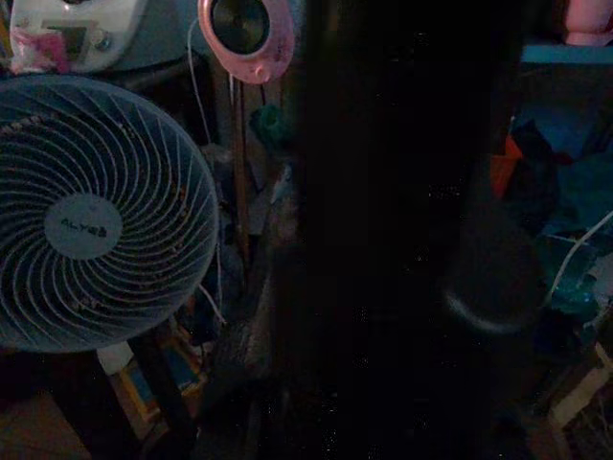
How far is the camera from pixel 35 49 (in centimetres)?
69.9

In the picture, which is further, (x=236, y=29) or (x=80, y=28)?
(x=80, y=28)

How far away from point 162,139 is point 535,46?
481 millimetres

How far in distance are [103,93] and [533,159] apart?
652 mm

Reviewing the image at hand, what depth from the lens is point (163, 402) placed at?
0.676m

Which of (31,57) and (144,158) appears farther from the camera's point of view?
(31,57)

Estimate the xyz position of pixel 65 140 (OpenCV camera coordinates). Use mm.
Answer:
(-207, -78, 330)

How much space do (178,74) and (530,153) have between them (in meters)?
0.721

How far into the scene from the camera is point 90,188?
0.343 meters

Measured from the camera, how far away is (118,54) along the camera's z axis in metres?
0.727

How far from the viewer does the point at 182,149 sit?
0.368 m

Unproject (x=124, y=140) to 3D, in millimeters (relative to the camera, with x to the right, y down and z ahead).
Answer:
(-164, -82, 347)

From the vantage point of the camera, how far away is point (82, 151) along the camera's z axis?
1.100 feet

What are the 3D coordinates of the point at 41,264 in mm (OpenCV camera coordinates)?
(-234, 29, 341)

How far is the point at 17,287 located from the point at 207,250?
16.3 centimetres

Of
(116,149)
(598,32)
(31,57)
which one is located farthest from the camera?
(31,57)

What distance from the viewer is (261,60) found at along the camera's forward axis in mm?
584

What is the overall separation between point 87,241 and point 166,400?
432 mm

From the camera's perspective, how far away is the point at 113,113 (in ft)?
1.104

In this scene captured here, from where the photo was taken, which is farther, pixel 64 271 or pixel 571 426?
pixel 571 426

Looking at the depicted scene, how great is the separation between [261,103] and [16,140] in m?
0.602

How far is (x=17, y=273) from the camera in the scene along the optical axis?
33.2cm

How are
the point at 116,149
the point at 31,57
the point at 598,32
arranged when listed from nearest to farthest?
the point at 116,149 → the point at 598,32 → the point at 31,57
